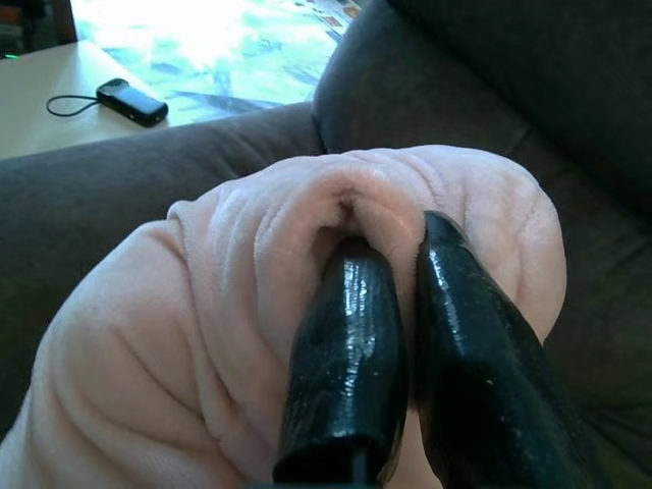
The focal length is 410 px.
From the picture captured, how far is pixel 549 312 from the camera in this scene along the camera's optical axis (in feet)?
0.337

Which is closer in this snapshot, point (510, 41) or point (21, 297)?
point (21, 297)

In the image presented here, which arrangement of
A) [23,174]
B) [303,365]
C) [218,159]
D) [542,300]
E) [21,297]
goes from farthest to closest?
[218,159] > [23,174] > [21,297] > [542,300] > [303,365]

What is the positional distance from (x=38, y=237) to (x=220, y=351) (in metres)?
0.344

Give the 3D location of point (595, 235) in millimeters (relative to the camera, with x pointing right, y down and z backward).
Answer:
(272, 2, -409)

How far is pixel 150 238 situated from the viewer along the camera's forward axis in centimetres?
11.7

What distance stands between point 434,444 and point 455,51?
475mm

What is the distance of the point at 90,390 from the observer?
0.102 meters

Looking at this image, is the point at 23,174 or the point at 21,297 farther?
the point at 23,174

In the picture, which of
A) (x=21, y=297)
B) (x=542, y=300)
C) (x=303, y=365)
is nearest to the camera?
(x=303, y=365)

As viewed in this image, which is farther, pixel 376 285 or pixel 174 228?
pixel 174 228

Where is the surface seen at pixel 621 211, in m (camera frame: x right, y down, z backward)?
(0.291, -0.022, -0.398)

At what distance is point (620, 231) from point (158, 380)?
1.472 feet

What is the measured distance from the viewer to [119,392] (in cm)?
10.2

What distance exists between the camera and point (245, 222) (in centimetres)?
10.2

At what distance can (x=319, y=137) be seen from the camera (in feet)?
1.934

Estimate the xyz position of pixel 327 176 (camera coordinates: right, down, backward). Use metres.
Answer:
(0.000, -0.011, -0.077)

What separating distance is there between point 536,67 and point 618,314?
0.258 m

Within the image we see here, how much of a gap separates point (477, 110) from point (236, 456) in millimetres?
445

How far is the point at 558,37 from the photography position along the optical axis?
372 mm

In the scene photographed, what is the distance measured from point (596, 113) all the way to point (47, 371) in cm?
44.2

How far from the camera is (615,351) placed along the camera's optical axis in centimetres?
41.0

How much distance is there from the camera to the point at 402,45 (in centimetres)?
49.0
